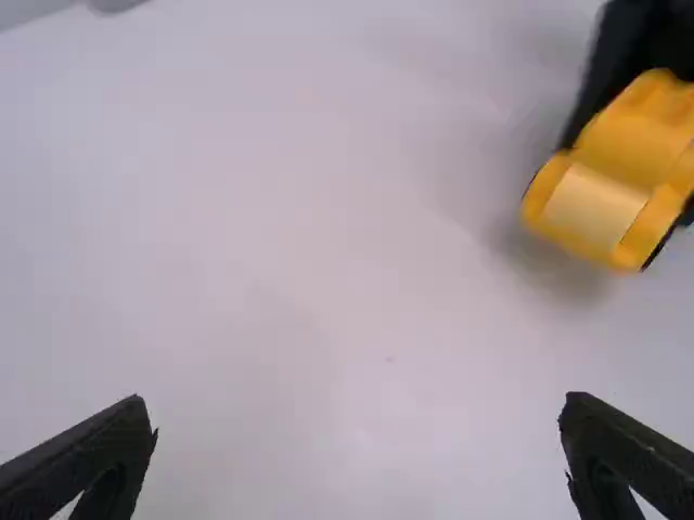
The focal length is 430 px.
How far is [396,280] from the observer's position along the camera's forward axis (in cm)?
20.7

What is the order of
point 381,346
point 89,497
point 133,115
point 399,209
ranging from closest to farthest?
point 89,497
point 381,346
point 399,209
point 133,115

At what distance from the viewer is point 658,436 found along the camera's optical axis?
7.1 centimetres

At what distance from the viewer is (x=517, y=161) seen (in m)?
0.259

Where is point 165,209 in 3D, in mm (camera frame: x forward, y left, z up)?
(218, 99, 28)

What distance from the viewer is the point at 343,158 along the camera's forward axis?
0.248 m

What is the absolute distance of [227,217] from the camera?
219 mm

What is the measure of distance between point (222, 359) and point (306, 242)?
70mm

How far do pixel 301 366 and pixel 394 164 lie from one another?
0.131m

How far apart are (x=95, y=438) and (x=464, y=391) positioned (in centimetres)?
14.2

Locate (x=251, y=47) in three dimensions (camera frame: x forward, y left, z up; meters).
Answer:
(0.301, 0.076, 0.156)

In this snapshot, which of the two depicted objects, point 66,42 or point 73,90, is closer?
point 73,90

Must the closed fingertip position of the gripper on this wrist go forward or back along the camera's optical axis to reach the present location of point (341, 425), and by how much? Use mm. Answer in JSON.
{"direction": "forward", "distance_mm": 74}

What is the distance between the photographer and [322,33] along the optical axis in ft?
1.042

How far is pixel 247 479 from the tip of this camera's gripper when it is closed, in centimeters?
8.6

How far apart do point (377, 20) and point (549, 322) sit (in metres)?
0.268

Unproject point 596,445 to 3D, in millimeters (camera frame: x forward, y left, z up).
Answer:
(81, -47, -35)

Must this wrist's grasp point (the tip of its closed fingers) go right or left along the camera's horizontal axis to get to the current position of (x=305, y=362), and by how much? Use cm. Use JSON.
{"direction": "left", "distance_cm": 2.2}

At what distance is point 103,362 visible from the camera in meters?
0.174

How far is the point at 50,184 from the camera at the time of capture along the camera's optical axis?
0.221m

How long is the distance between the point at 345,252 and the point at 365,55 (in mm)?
174

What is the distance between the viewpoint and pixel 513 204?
0.787ft

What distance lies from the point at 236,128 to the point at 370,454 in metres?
0.197

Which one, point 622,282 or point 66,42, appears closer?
point 622,282

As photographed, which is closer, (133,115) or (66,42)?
(133,115)

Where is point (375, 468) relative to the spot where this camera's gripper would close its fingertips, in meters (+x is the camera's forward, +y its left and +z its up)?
(0.066, -0.007, -0.044)

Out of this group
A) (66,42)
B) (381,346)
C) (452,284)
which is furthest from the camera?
(66,42)
